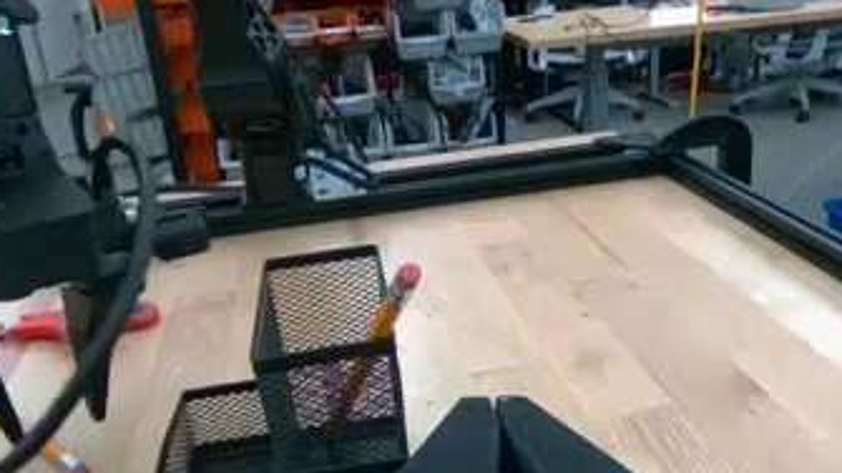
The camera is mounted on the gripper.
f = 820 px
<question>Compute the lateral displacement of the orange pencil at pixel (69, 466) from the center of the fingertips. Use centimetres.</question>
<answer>18.7 centimetres to the left.</answer>
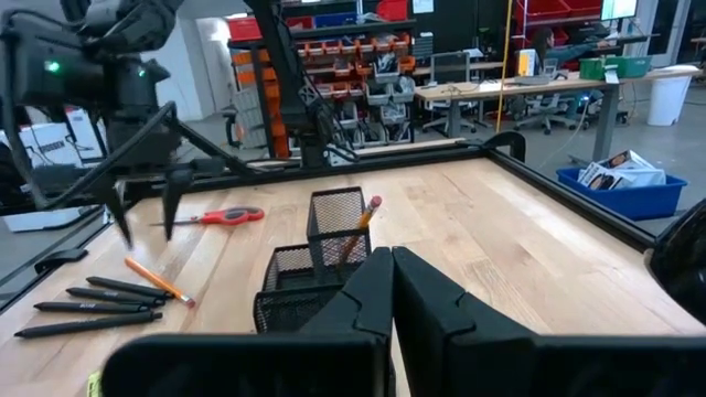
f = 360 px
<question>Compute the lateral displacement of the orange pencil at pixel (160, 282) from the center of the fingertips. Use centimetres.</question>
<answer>24.4 centimetres to the left.</answer>
